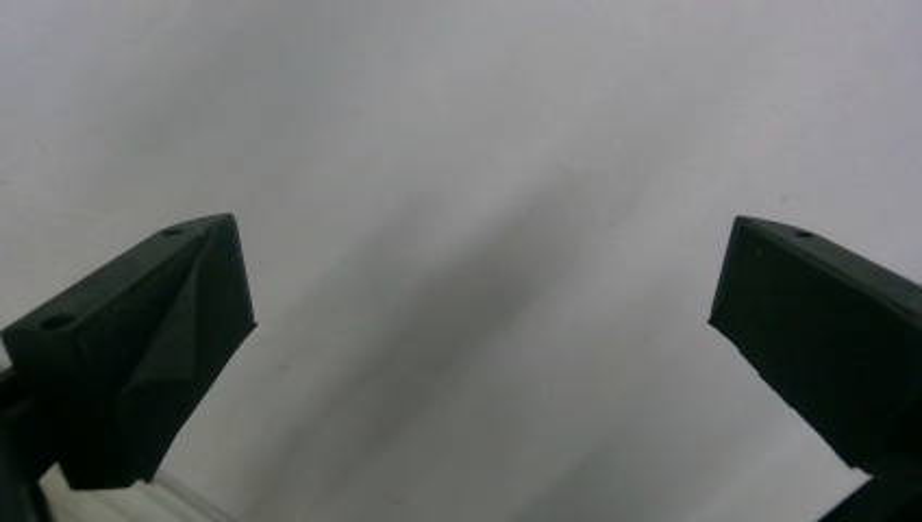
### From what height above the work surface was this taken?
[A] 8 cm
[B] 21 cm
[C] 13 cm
C

